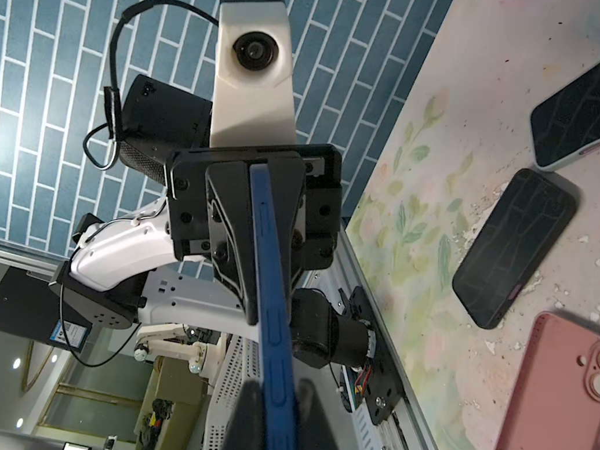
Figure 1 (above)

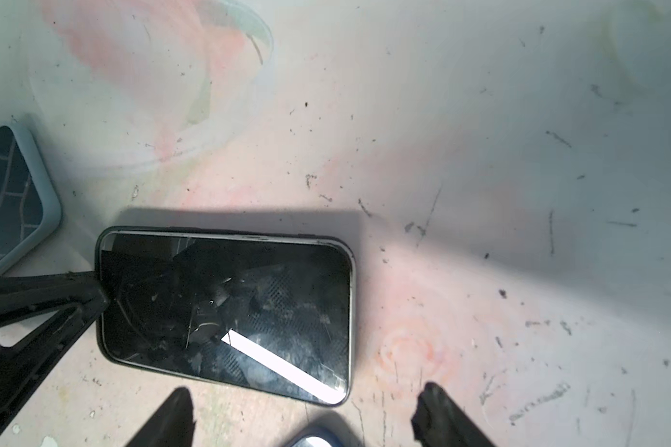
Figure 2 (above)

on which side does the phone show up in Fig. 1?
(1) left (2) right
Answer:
(2) right
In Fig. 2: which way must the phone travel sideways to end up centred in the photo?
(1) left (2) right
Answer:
(2) right
